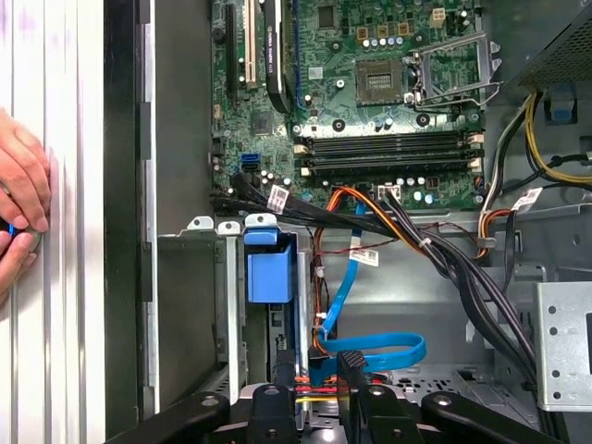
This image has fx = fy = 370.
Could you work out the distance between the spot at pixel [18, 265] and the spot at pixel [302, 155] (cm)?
30.4
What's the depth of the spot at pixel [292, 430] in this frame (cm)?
9.3
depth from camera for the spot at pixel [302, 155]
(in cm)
33.6
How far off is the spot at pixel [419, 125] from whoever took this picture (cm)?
32.8
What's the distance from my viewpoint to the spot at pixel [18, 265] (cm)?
36.5
